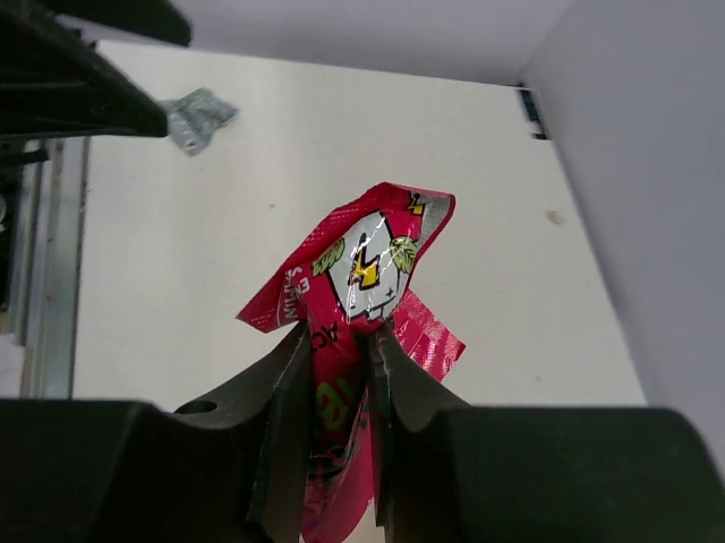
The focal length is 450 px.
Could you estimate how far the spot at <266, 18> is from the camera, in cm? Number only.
63.9
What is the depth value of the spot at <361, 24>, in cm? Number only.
67.4
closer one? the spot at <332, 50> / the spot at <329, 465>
spot at <329, 465>
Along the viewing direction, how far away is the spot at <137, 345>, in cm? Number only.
45.6
